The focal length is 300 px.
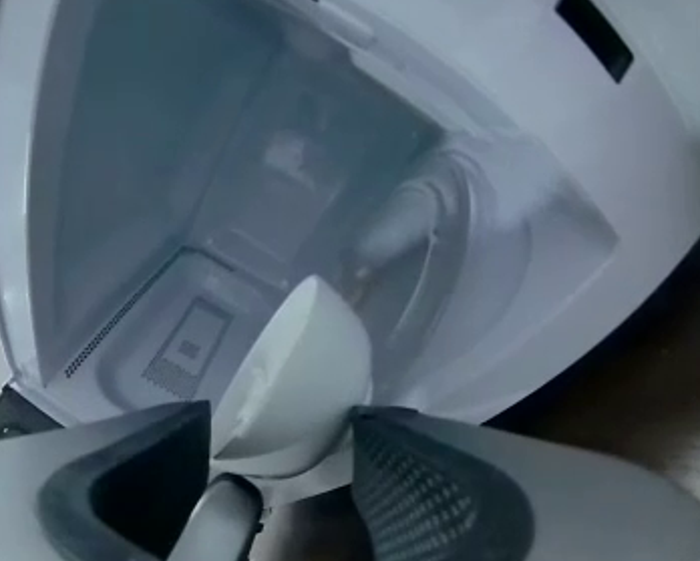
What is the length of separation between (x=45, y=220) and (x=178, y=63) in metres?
0.101

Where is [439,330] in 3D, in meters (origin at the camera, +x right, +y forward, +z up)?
(0.040, 0.136, -0.022)

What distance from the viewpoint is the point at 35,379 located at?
0.456 ft

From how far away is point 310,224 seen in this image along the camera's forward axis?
36.4 centimetres

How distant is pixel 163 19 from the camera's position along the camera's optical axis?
8.1cm

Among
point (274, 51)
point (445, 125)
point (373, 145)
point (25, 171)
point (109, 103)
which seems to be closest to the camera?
point (25, 171)

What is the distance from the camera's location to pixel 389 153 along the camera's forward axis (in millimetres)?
313

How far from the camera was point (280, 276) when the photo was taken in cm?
40.3

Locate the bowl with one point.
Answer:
[290, 381]

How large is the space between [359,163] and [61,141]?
28.6cm

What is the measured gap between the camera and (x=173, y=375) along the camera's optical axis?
25.9 centimetres

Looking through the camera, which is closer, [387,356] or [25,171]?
[25,171]

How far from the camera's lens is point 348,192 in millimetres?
340

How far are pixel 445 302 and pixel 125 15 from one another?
17.0cm

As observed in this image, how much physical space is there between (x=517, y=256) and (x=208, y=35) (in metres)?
0.184

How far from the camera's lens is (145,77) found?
9.7cm

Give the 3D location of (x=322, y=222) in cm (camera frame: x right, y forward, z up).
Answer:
(-3.1, 36.1, 7.0)

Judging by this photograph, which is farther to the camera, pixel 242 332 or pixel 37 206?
pixel 242 332
